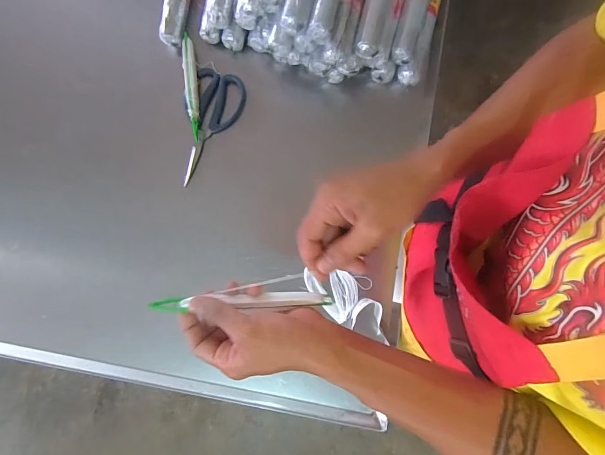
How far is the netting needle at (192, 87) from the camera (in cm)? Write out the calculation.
Opposite edges: (187, 34), (196, 142)
True span ~ 17.0 cm
Apparent span = sqrt((196 - 187)**2 + (142 - 34)**2) = 108 px
Focal length ~ 370 px
Distance from the camera = focal length * true span / apparent span = 370 * 17.0 / 108 = 58.2 cm
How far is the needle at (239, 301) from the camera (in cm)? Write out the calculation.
Opposite edges: (149, 304), (331, 298)
True span ~ 17.8 cm
Apparent span = sqrt((331 - 149)**2 + (304 - 298)**2) = 182 px
Distance from the camera = focal length * true span / apparent span = 370 * 17.8 / 182 = 36.2 cm
